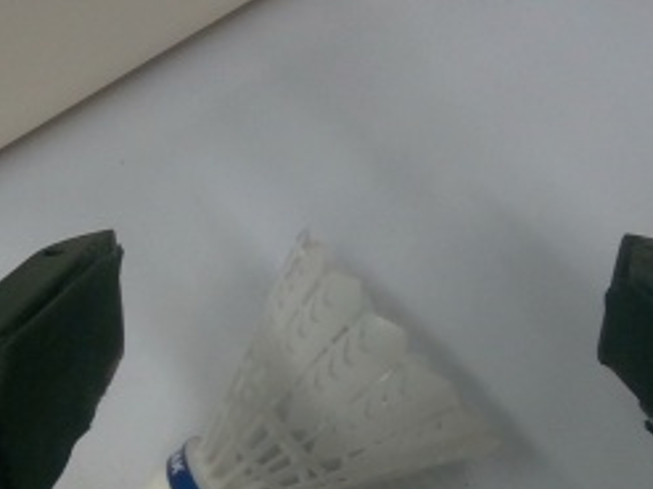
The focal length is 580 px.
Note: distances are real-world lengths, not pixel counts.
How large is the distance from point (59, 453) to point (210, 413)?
9.1 centimetres

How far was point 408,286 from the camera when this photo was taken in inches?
6.88

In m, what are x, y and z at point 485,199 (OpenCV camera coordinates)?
(0.051, -0.014, 0.186)

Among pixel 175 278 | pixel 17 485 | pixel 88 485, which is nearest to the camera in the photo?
pixel 17 485

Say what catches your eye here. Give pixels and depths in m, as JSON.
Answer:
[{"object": "loose shuttlecock", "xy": [313, 442], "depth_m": 0.119}]

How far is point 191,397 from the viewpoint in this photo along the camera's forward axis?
0.16m

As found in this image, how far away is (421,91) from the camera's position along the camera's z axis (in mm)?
206

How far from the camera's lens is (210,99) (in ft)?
0.68

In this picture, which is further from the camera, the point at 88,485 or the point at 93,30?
the point at 93,30

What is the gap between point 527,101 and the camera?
7.94 inches

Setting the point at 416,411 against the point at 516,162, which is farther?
the point at 516,162

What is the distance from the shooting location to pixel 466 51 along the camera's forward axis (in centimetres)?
21.3

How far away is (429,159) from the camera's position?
19.3cm

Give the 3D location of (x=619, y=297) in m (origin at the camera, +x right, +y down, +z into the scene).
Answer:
(0.044, 0.008, 0.088)

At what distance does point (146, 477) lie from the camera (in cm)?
15.4

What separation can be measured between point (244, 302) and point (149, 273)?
3.3 centimetres

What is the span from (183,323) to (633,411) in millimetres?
128

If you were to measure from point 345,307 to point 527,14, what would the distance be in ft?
0.53
